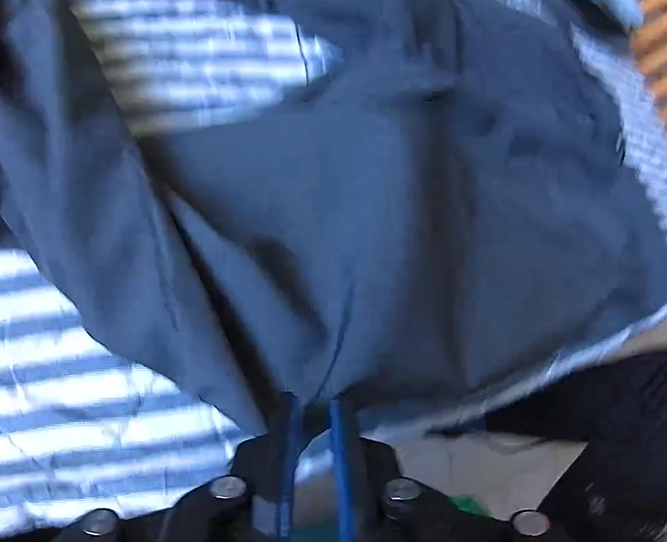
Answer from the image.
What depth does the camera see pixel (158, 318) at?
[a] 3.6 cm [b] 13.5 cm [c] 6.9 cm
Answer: [b] 13.5 cm
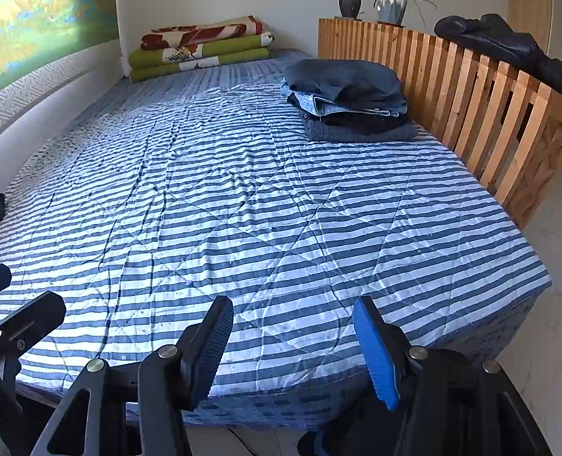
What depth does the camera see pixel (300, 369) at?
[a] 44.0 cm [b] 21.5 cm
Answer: [b] 21.5 cm
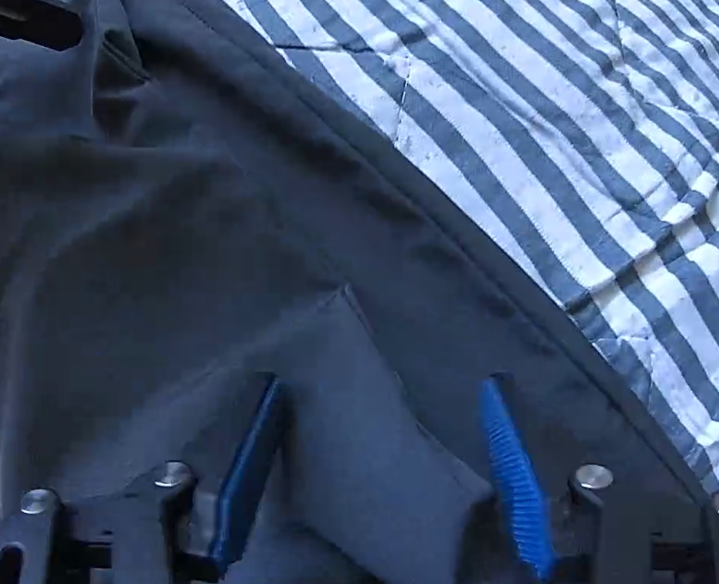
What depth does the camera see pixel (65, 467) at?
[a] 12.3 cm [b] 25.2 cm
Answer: [a] 12.3 cm
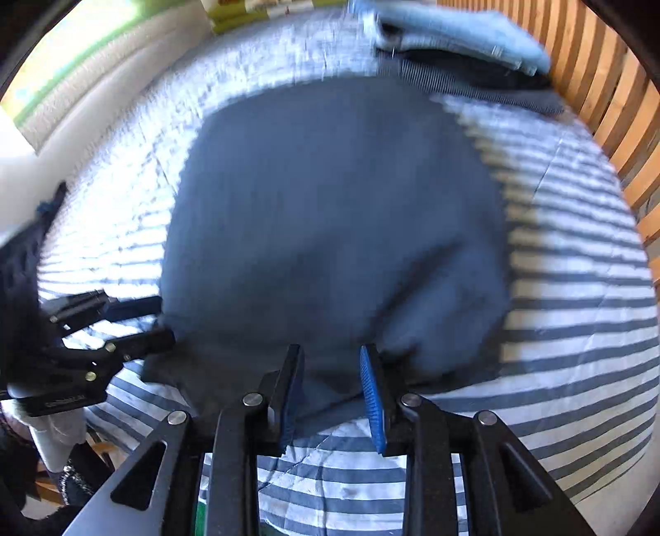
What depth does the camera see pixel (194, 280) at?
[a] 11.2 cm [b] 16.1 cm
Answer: [b] 16.1 cm
